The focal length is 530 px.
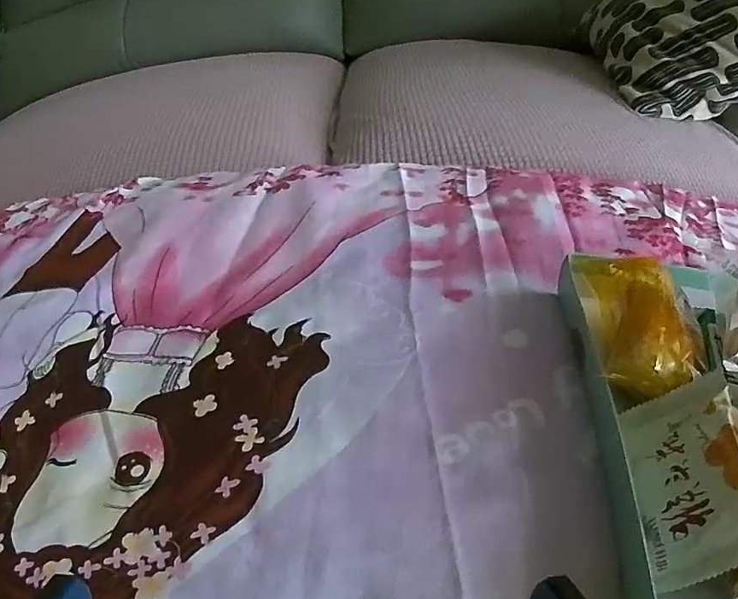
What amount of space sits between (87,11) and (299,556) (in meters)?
1.12

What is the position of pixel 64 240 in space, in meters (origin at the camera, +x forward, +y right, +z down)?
(0.369, -0.237, -0.060)

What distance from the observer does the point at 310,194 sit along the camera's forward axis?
38.8 cm

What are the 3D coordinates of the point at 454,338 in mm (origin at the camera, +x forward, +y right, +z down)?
(273, 45, 19)

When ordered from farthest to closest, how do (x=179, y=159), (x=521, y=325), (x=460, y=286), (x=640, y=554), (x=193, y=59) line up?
(x=193, y=59)
(x=179, y=159)
(x=460, y=286)
(x=521, y=325)
(x=640, y=554)

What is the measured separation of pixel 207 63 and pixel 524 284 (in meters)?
0.75

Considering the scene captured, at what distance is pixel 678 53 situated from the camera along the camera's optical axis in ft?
1.73

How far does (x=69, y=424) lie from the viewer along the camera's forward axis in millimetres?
234

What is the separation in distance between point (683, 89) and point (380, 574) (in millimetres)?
649

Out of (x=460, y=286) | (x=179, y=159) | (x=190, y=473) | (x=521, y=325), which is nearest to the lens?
(x=190, y=473)

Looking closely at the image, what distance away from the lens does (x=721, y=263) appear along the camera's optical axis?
1.099ft

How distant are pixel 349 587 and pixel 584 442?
0.12m

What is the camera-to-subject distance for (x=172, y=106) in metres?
0.65

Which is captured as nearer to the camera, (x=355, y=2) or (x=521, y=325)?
(x=521, y=325)

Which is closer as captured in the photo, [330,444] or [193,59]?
[330,444]

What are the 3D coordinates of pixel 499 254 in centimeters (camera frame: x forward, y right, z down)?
(32.9, 8.3, -3.1)

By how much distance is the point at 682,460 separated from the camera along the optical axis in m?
0.18

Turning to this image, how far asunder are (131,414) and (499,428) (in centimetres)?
17.9

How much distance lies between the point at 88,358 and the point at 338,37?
0.85 m

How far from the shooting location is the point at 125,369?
0.26 meters

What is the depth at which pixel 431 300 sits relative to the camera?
0.30 metres

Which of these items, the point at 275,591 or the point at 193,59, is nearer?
the point at 275,591

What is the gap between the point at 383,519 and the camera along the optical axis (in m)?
0.20
